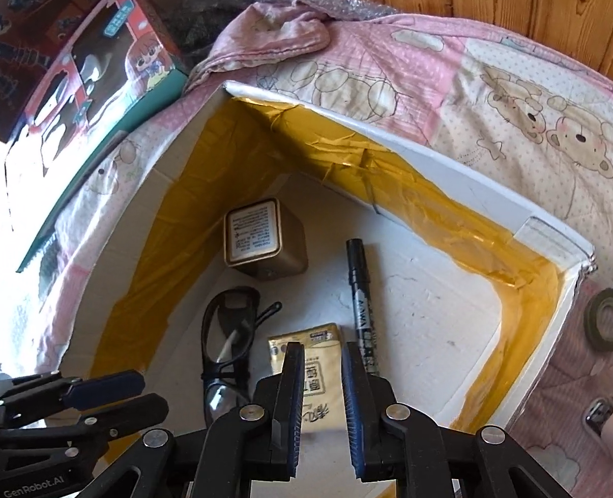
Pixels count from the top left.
Measured in 3D, the distance from the tissue pack at [315, 381] to the quilt at [549, 101] is 0.332 m.
The tissue pack at [315, 381] sits 0.196 m from the camera.
Between the surface at [387, 410] and the surface at [273, 340], the greater distance from the camera belongs to the surface at [273, 340].
The quilt at [549, 101] is at a depth of 0.216 m.
Behind the surface at [242, 246], at a greater camera distance, sits the surface at [63, 247], by 0.172 m.
The camera sees the surface at [453, 446] at a depth of 0.065 m.
The distance from the surface at [242, 246] to the surface at [63, 247] is 0.381 m.
